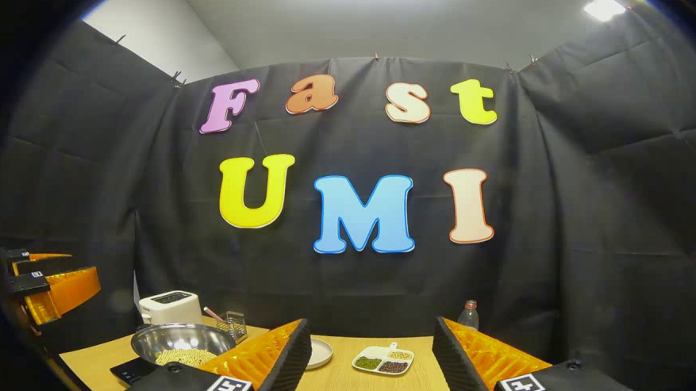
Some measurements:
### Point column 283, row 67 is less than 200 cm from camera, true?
Yes

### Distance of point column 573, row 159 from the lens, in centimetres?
65.9 cm

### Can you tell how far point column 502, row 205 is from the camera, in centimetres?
85.1 cm

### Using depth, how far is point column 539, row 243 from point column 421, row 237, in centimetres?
47.0 cm

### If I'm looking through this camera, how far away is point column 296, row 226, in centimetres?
93.7 cm

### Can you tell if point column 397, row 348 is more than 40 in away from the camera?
No

